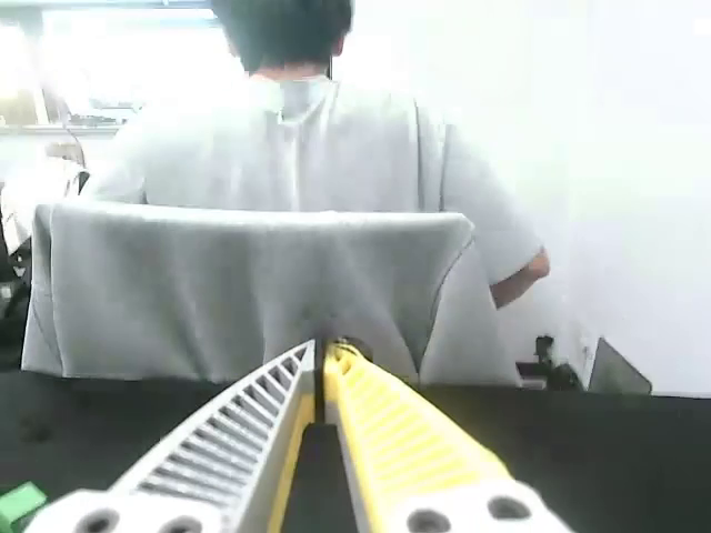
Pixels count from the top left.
> Depth of the point at (188, 248) from the viewer?
53.1 cm.
> What is the distance between the camera and the point at (629, 231)?
177.8 cm.
> Which is more close to camera, the point at (250, 169) or the point at (174, 233)?
The point at (174, 233).
> what is distance of the point at (530, 468) to the camera
47.1 cm.
> The point at (669, 261) or the point at (207, 56), farther from camera?
The point at (207, 56).
> Estimate the distance that separates the point at (669, 261) and the point at (629, 231).
18.8 cm.
